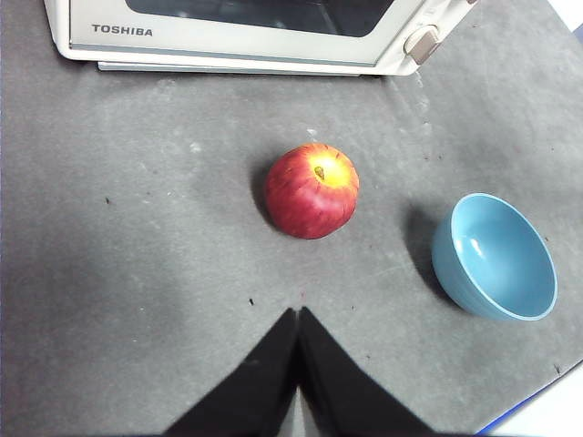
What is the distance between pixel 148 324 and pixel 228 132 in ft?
0.59

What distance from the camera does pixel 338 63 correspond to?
0.42 meters

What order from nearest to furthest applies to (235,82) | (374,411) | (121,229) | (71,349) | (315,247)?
(374,411), (71,349), (121,229), (315,247), (235,82)

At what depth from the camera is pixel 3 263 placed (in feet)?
0.82

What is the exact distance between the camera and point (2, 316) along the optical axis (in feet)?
0.78

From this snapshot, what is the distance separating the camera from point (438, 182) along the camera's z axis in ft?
1.54

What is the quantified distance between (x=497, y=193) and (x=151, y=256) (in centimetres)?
41.5

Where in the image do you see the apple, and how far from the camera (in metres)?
(312,191), 0.300 metres

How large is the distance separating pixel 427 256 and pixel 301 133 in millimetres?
175

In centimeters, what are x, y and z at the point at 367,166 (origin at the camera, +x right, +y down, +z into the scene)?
(7.2, -5.5, 43.0)

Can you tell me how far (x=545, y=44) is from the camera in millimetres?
814

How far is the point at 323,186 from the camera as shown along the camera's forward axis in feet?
1.00

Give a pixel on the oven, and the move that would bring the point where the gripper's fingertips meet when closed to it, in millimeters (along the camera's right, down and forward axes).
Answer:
(247, 40), offset (-44, -182, 230)

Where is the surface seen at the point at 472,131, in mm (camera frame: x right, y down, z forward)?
(230, -116, 549)

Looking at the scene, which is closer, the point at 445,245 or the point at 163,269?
the point at 163,269

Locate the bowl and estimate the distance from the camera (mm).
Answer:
[495,256], 425 mm

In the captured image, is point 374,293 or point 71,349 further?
point 374,293

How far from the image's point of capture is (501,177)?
1.738ft

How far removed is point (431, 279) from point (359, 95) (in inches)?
8.85

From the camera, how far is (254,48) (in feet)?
1.20
